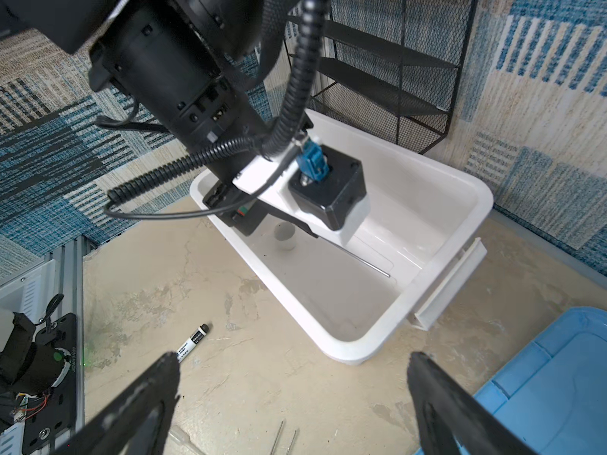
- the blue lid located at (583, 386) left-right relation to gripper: right
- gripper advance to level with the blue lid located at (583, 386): 0.11 m
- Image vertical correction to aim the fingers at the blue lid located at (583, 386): down
